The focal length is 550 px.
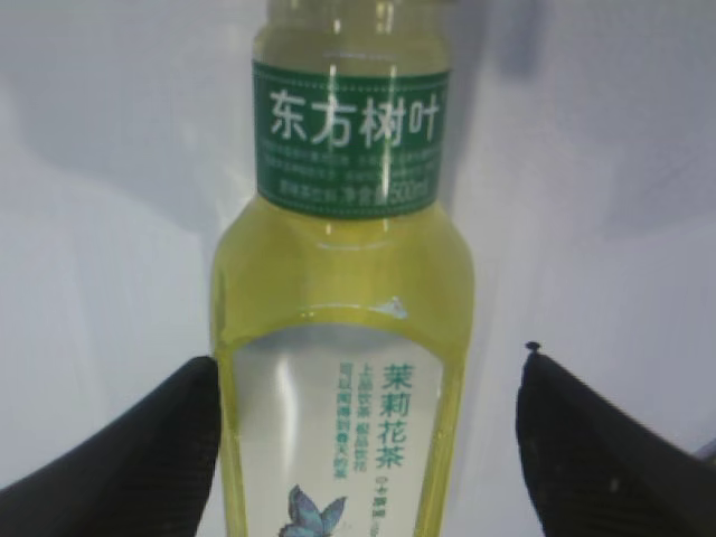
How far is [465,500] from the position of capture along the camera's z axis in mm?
216

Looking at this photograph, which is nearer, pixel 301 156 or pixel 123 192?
pixel 301 156

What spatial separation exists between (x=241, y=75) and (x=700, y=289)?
15.0 centimetres

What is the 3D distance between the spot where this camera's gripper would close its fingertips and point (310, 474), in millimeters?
21

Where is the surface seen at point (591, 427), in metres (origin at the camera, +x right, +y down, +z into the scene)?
(0.037, 0.028, 0.087)

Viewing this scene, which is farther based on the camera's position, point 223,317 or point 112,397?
point 112,397

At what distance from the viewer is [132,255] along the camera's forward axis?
167 mm

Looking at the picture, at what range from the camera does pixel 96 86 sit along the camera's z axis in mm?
144

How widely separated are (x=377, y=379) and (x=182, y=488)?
40mm

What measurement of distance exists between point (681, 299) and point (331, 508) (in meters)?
0.125

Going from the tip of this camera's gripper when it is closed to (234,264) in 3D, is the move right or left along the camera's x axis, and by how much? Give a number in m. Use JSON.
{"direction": "left", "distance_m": 0.028}

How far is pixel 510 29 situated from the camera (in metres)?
0.138

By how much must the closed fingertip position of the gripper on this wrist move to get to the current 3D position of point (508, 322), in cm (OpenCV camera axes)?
(4.6, -0.8, 5.7)

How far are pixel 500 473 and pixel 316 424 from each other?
123mm

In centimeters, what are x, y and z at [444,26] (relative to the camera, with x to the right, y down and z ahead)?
(2.2, -5.6, 13.7)

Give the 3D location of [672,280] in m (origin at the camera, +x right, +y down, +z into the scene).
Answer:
(0.097, 0.009, 0.170)

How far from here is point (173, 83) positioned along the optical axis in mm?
144

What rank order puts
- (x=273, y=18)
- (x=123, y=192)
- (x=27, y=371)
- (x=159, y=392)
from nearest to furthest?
(x=159, y=392), (x=273, y=18), (x=123, y=192), (x=27, y=371)

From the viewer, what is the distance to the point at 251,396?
115 mm

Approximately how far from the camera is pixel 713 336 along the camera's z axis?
0.180 meters

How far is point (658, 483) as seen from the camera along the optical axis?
72mm

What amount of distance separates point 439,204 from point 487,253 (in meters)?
0.023

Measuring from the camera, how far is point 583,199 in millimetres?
158

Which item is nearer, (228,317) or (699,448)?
(228,317)

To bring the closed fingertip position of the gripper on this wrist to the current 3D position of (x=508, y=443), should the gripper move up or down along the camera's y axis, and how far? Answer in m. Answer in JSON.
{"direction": "down", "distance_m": 0.039}

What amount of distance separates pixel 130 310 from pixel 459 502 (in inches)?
5.63

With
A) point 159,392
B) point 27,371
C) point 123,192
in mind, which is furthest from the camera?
point 27,371
